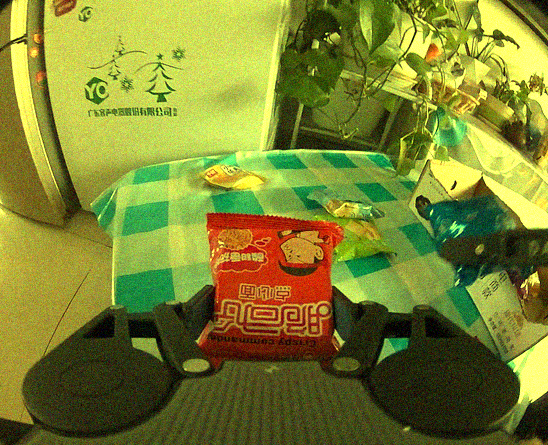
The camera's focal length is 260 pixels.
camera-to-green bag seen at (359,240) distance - 0.263m
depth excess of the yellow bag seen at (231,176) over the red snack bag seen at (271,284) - 0.194m
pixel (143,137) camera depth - 0.422m
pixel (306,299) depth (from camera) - 0.129m
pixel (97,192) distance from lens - 0.542m
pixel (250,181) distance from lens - 0.333m
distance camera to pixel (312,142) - 0.696m
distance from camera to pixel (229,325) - 0.122m
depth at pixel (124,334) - 0.069m
